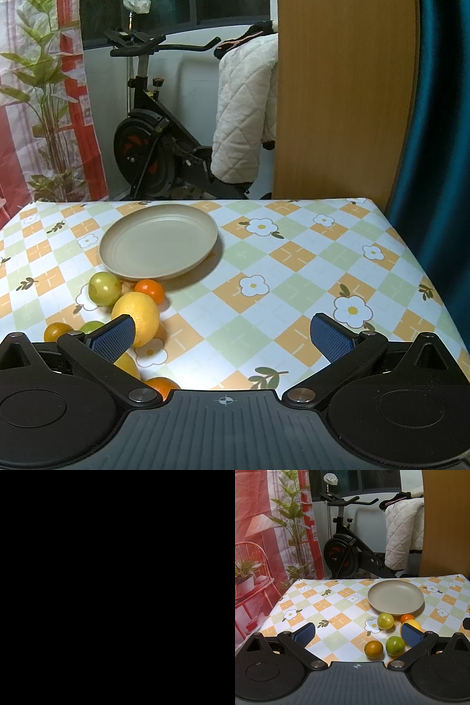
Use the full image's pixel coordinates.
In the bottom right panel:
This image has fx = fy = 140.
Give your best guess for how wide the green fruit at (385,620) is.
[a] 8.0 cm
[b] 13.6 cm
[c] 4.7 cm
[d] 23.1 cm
[c] 4.7 cm
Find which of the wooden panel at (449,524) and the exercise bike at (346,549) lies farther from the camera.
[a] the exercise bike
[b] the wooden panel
[a] the exercise bike
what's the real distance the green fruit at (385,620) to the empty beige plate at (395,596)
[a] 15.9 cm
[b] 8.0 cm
[a] 15.9 cm
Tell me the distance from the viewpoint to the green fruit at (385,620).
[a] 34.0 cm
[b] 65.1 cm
[a] 34.0 cm
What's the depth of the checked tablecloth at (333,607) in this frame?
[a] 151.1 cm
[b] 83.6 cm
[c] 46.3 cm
[c] 46.3 cm
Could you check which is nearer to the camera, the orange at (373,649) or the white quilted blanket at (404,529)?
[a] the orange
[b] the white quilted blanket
[a] the orange
